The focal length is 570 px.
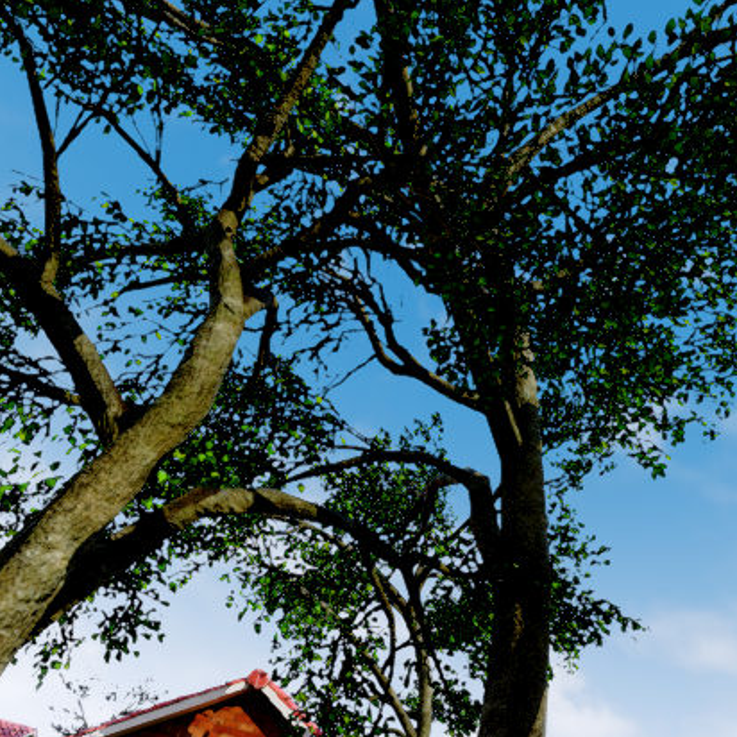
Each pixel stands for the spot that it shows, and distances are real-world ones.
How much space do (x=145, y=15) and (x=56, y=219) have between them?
5.63 feet

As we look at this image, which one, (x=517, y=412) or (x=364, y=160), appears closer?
(x=364, y=160)

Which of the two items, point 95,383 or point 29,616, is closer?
point 29,616

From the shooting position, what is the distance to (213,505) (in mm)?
4285

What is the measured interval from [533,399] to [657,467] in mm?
7112

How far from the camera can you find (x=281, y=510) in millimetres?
4949

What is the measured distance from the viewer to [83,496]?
329 cm

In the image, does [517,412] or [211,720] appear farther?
[211,720]

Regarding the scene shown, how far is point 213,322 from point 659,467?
45.9 feet

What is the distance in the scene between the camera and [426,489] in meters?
14.4

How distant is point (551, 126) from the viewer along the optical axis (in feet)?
43.8

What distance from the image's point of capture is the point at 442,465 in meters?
10.7

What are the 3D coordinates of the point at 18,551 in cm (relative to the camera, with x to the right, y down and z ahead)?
(-179, 94, 299)

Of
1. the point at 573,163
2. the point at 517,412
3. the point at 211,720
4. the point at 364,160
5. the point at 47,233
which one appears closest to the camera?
the point at 47,233

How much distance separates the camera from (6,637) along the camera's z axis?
2.79 m

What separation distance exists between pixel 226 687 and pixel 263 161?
10.2 metres

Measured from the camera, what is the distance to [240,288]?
526cm

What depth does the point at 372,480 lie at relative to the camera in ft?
118

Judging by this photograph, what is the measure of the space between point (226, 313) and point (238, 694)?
9.91m

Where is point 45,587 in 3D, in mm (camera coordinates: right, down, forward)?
(-1657, 1128, 2995)

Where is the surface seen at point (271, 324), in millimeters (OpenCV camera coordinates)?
(-1393, -628, 8279)

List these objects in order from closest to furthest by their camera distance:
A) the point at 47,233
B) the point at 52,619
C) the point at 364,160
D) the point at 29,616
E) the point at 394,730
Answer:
1. the point at 29,616
2. the point at 52,619
3. the point at 47,233
4. the point at 364,160
5. the point at 394,730

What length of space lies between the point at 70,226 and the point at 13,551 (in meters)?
4.88
